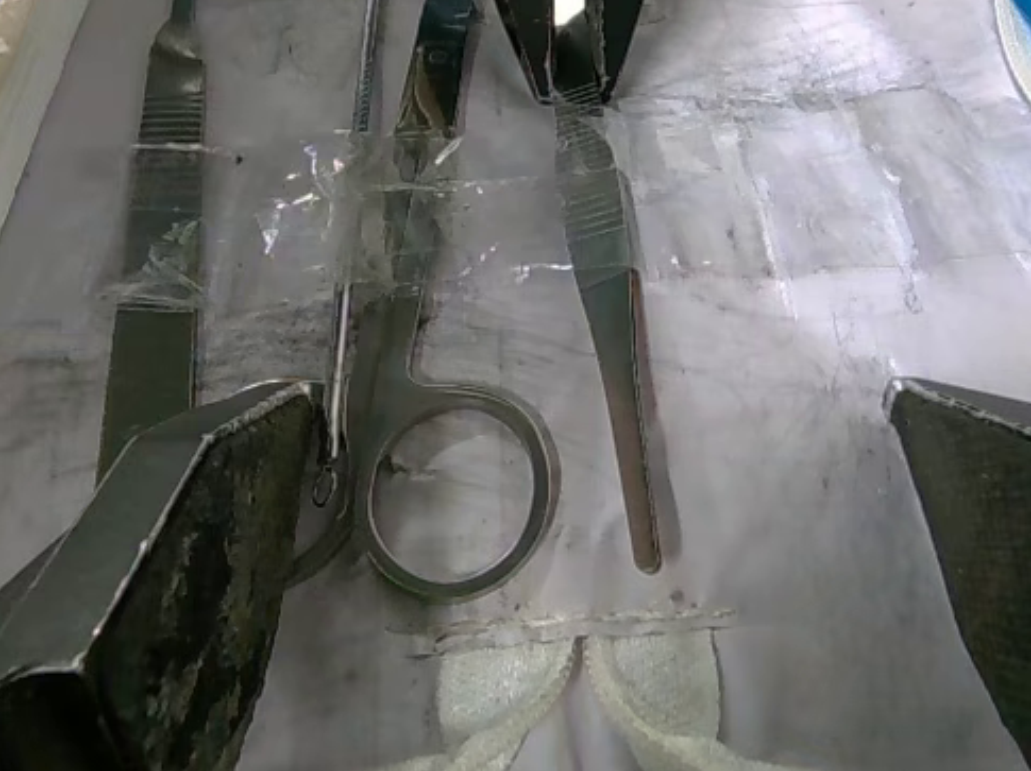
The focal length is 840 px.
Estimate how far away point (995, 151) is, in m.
0.126
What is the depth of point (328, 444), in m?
0.105
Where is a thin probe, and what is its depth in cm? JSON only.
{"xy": [347, 279], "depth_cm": 12.0}
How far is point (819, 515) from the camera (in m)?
0.101
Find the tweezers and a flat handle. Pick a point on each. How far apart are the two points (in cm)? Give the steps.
Tweezers: pixel (600, 279), depth ~ 11.7 cm
Flat handle: pixel (160, 170), depth ~ 12.8 cm
Gap across the image ~ 6.9 cm
Depth gap = 12.8 - 11.7 = 1.1 cm
Distance = sqrt(gap across the image**2 + depth gap**2) = sqrt(6.9**2 + 1.1**2) = 7.0 cm
